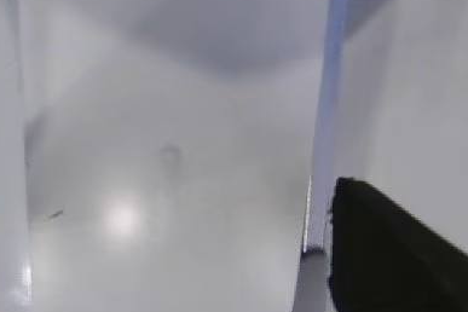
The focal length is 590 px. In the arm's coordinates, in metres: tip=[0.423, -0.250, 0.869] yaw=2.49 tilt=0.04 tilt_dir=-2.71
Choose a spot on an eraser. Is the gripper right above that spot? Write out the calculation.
Eraser: at (172, 119)
Spot straight below the gripper: (156, 206)
Gap right in the picture ≈ 0.003 m
Gap up in the picture ≈ 0.020 m
Picture right, in the arm's axes = (cos(yaw), sin(yaw)) = (cos(2.49), sin(2.49)) = (-0.795, 0.606)
Picture up, in the arm's axes = (-sin(yaw), cos(yaw)) = (-0.606, -0.795)
Move = gap right × picture right + gap up × picture up = 0.003 × (-0.795, 0.606) + 0.020 × (-0.606, -0.795) = (-0.015, -0.014) m
Goal = tip + move = (0.423, -0.250) + (-0.015, -0.014) = (0.408, -0.264) m
Length of the move = √((-0.015)² + (-0.014)²) = 0.021 m
Lined up (within 0.02 m)? 0.021 ≥ 0.02, so no
